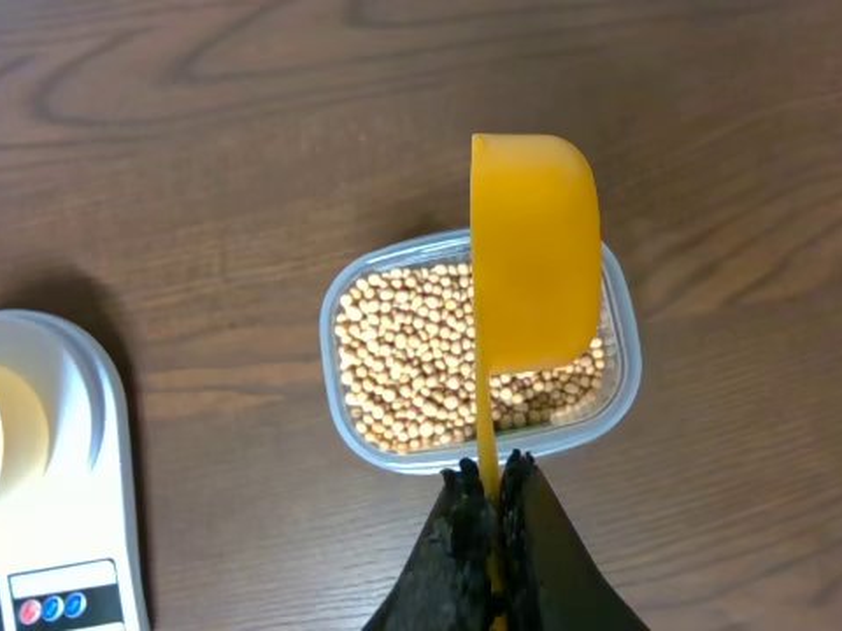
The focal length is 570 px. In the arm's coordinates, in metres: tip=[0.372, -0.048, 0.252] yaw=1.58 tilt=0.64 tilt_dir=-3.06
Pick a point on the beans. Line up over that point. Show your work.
Beans: at (414, 358)
Going straight down, the gripper lands at: (503, 455)
Error right in the image ≈ -0.045 m
Error up in the image ≈ 0.051 m
Image right, in the arm's axes = (cos(yaw), sin(yaw)) = (cos(1.58), sin(1.58)) = (-0.009, 1.000)
Image up, in the arm's axes = (-sin(yaw), cos(yaw)) = (-1.000, -0.009)
Move = error right * image right + error up * image up = -0.045 * (-0.009, 1.000) + 0.051 * (-1.000, -0.009) = (-0.051, -0.045) m
Goal = tip + move = (0.372, -0.048) + (-0.051, -0.045) = (0.321, -0.093) m
Distance to move = sqrt((-0.051)^2 + (-0.045)^2) = 0.068 m
Lined up before the move (within 0.02 m)? 0.068 >= 0.02, so no
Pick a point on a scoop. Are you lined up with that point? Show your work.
Scoop: at (534, 255)
Going straight down, the gripper lands at: (503, 455)
Error right in the image ≈ 0.010 m
Error up in the image ≈ 0.046 m
Image right, in the arm's axes = (cos(yaw), sin(yaw)) = (cos(1.58), sin(1.58)) = (-0.009, 1.000)
Image up, in the arm's axes = (-sin(yaw), cos(yaw)) = (-1.000, -0.009)
Move = error right * image right + error up * image up = 0.010 * (-0.009, 1.000) + 0.046 * (-1.000, -0.009) = (-0.046, 0.010) m
Goal = tip + move = (0.372, -0.048) + (-0.046, 0.010) = (0.326, -0.038) m
Distance to move = sqrt((-0.046)^2 + 0.010^2) = 0.047 m
Lined up (within 0.02 m)? 0.047 >= 0.02, so no
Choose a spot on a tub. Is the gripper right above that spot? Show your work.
Tub: at (627, 379)
Going straight down, the gripper lands at: (503, 455)
Error right in the image ≈ 0.062 m
Error up in the image ≈ 0.039 m
Image right, in the arm's axes = (cos(yaw), sin(yaw)) = (cos(1.58), sin(1.58)) = (-0.009, 1.000)
Image up, in the arm's axes = (-sin(yaw), cos(yaw)) = (-1.000, -0.009)
Move = error right * image right + error up * image up = 0.062 * (-0.009, 1.000) + 0.039 * (-1.000, -0.009) = (-0.040, 0.062) m
Goal = tip + move = (0.372, -0.048) + (-0.040, 0.062) = (0.332, 0.014) m
Distance to move = sqrt((-0.040)^2 + 0.062^2) = 0.074 m
Lined up (within 0.02 m)? 0.074 >= 0.02, so no
